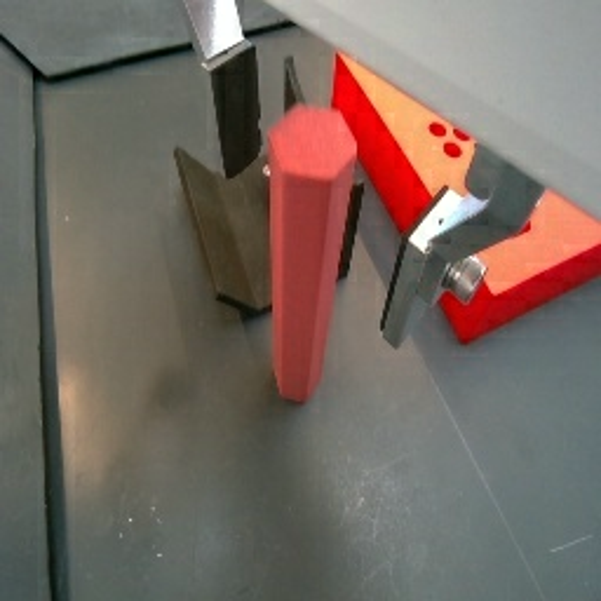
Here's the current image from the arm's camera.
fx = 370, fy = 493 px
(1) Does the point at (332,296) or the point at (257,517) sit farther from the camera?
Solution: the point at (257,517)
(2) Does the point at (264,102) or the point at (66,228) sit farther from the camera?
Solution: the point at (264,102)
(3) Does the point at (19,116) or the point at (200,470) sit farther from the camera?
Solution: the point at (19,116)
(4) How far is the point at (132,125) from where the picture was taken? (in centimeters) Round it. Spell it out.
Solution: thirty-six centimetres
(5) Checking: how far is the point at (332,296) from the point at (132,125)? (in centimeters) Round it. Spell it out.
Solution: twenty-nine centimetres
